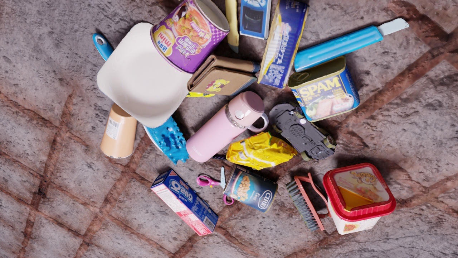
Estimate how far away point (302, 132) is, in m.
0.62
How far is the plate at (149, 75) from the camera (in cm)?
63.5
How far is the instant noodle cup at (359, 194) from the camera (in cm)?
67.1
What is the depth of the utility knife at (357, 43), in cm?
53.4
